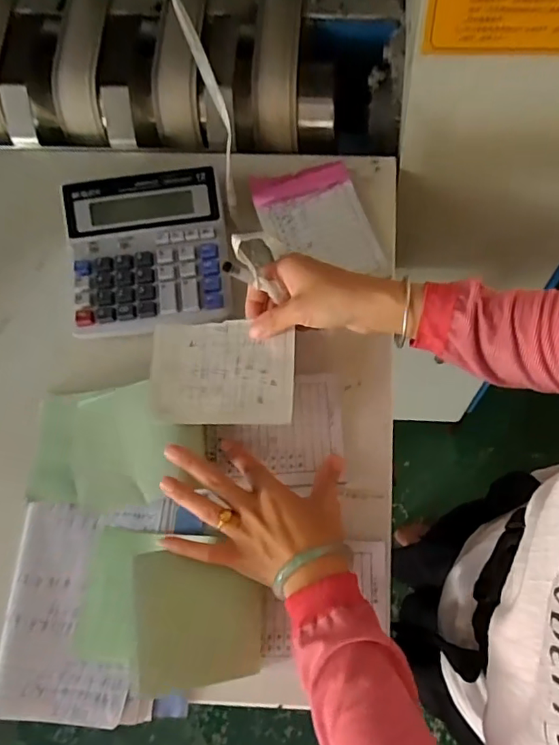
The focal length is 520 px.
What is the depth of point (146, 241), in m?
0.501
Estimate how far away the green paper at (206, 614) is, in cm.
40.2
